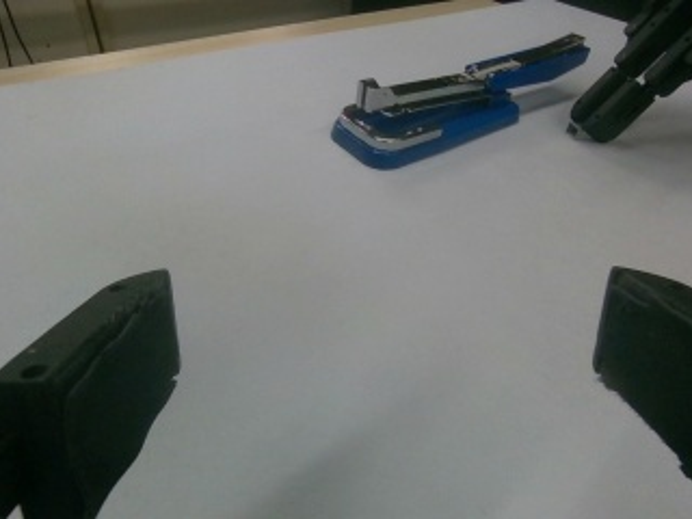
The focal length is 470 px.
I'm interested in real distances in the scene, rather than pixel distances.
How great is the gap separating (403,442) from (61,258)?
16.5 centimetres

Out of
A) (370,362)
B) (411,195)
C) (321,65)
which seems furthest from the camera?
(321,65)

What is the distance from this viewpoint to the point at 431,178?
0.27 metres

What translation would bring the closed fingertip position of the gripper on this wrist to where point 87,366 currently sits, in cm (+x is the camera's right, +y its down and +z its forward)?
(-4.3, 0.7, -5.0)

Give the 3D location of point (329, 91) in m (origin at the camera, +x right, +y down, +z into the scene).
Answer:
(-0.012, -0.126, 0.352)

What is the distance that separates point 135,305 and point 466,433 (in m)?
0.12

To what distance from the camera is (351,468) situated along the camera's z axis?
0.486ft

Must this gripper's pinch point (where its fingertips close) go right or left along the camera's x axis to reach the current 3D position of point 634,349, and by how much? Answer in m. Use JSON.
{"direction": "right", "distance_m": 0.044}

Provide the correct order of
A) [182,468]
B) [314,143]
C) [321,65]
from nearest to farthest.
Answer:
1. [182,468]
2. [314,143]
3. [321,65]

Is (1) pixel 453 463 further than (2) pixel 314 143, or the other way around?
(2) pixel 314 143

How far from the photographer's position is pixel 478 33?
0.48 metres

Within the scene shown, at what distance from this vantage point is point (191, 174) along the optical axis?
261 mm

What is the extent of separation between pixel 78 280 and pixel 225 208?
7.6 centimetres

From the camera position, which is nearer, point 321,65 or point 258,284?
point 258,284

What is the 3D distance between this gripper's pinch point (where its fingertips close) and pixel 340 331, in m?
0.08

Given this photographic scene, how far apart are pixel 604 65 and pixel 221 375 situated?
441 mm

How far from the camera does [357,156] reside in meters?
0.28

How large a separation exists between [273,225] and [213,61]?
219 mm

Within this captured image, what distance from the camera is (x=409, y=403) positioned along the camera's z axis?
16.6cm

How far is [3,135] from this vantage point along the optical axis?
0.28 m

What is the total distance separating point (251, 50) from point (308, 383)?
1.080 feet

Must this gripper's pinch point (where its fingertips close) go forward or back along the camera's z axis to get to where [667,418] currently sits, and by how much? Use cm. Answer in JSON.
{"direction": "back", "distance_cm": 3.6}

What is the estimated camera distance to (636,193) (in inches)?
10.87

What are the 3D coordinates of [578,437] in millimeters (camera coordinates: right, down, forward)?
(79, 61, 161)

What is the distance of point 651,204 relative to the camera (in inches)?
10.61

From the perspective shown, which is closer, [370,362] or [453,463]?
[453,463]

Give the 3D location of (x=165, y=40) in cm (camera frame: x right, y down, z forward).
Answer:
(-55.0, -66.9, 141.2)
